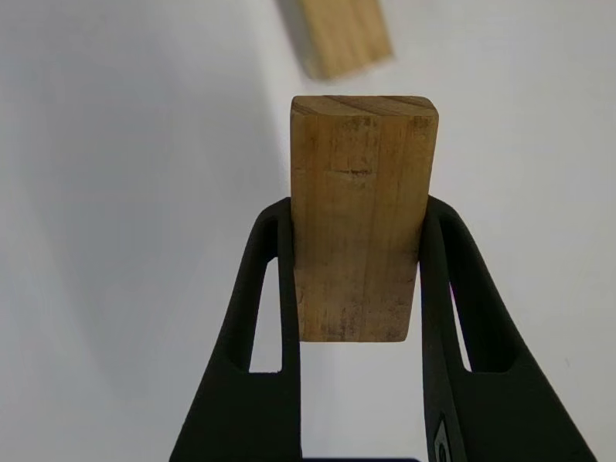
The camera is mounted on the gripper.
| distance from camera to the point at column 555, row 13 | 27.6 centimetres |
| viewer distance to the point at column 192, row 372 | 29.2 centimetres |
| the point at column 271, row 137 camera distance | 26.0 centimetres |
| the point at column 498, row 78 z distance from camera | 27.9 centimetres |
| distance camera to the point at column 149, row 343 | 27.9 centimetres |
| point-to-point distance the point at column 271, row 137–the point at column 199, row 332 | 11.8 centimetres |
